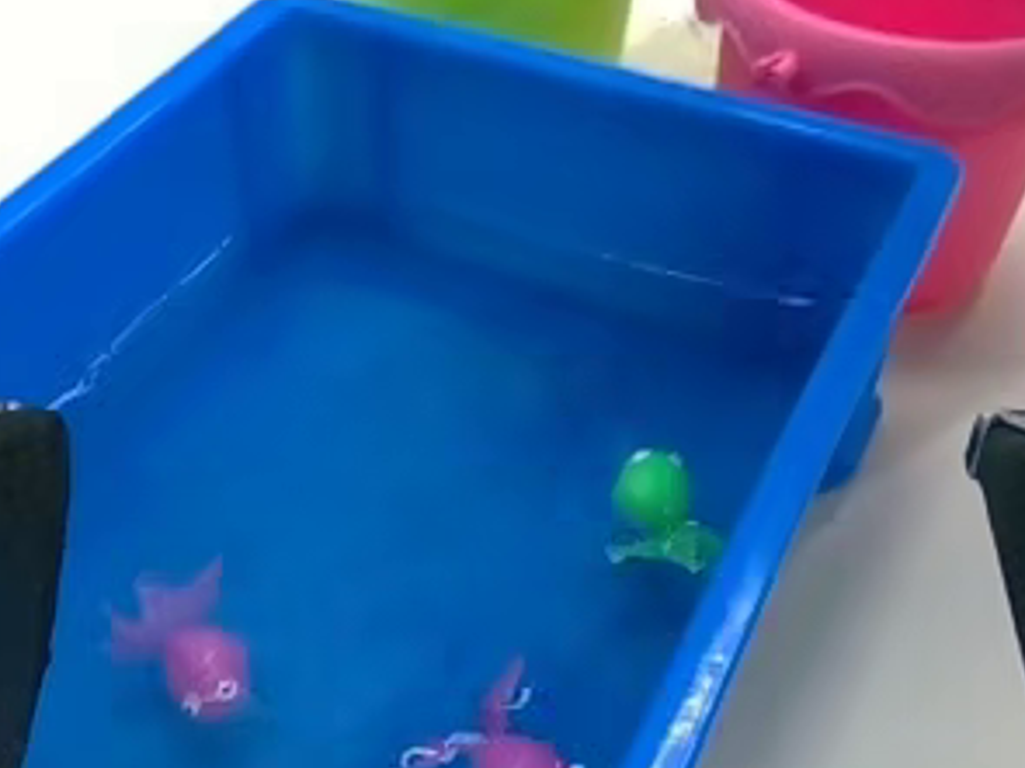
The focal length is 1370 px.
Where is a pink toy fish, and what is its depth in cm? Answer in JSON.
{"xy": [203, 662], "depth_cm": 29.4}
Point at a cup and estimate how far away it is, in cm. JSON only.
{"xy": [936, 8], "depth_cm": 40.7}
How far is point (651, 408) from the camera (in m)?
0.36
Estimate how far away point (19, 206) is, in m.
0.31
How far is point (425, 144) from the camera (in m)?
0.37
